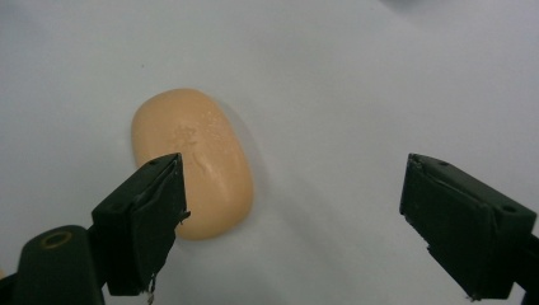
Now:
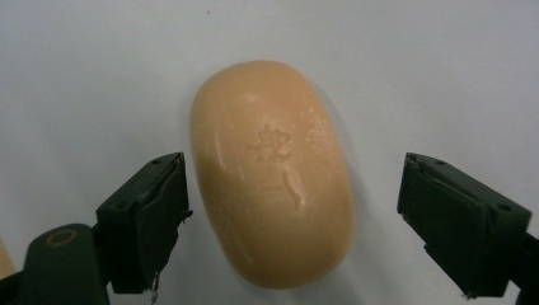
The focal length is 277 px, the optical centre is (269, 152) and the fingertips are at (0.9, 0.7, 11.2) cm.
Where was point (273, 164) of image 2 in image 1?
[185, 148]
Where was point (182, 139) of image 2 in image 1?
[127, 150]
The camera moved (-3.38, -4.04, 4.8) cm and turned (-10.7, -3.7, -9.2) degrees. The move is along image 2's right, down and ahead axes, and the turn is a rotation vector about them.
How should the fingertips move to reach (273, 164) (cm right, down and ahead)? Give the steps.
Same point in image 1: (185, 148)
Lens distortion: small
With the camera's turn undone = (185, 148) rotated by (10.7, 3.7, 9.2) degrees = (208, 84)
Disparity in y = 84 − 164 = -80 px
Pixels from centre = 84 − 152 = -68 px
Depth = (focal length × move down − pixels from centre × move ahead) ÷ disparity = (277 × (-4.04) − (-68) × 4.8) ÷ (-80) = (-1119.08 − (-326.4)) ÷ (-80) = -792.68 ÷ (-80) = 9.9 cm
Right of the camera = (x − centre x) × depth ÷ focal length = (273 − 269) × 9.9 ÷ 277 = 0.1 cm
Down from the camera = (y − centre y) × depth ÷ focal length = (164 − 152) × 9.9 ÷ 277 = 0.4 cm
Offset = (right, down, depth) − fingertips = (0.1, 0.4, 9.9) − (0.9, 0.7, 11.2) = (-0.8, -0.3, -1.3) cm
Between the fingers? yes
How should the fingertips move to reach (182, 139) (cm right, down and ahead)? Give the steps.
Same point in image 1: (127, 150)
Lens distortion: small
With the camera's turn undone = (127, 150) rotated by (10.7, 3.7, 9.2) degrees = (152, 77)
Disparity in y = 77 − 139 = -62 px
Pixels from centre = 77 − 152 = -75 px
Depth = (focal length × move down − pixels from centre × move ahead) ÷ disparity = (277 × (-4.04) − (-75) × 4.8) ÷ (-62) = (-1119.08 − (-360)) ÷ (-62) = -759.08 ÷ (-62) = 12.2 cm
Right of the camera = (x − centre x) × depth ÷ focal length = (182 − 269) × 12.2 ÷ 277 = -3.8 cm
Down from the camera = (y − centre y) × depth ÷ focal length = (139 − 152) × 12.2 ÷ 277 = -0.6 cm
Offset = (right, down, depth) − fingertips = (-3.8, -0.6, 12.2) − (0.9, 0.7, 11.2) = (-4.7, -1.3, 1.0) cm
Between the fingers? maybe
